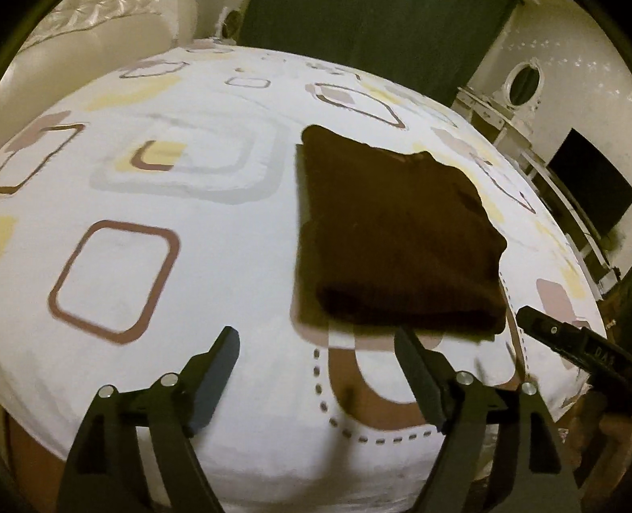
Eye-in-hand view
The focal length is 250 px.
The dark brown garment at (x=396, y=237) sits 15.9 cm from the camera.
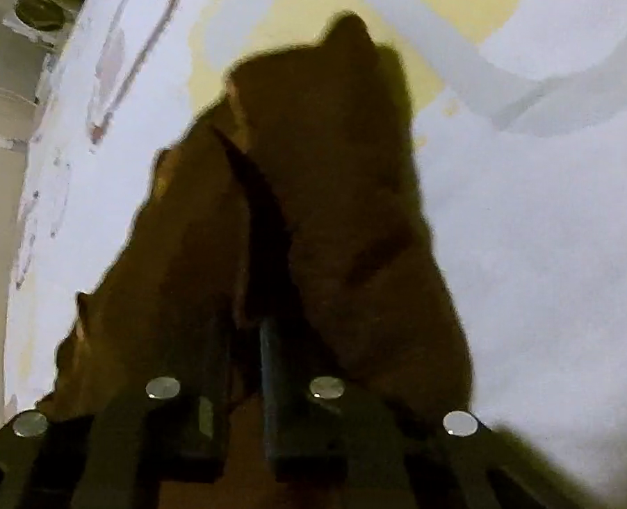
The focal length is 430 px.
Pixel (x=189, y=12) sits 27.9 cm from the camera.
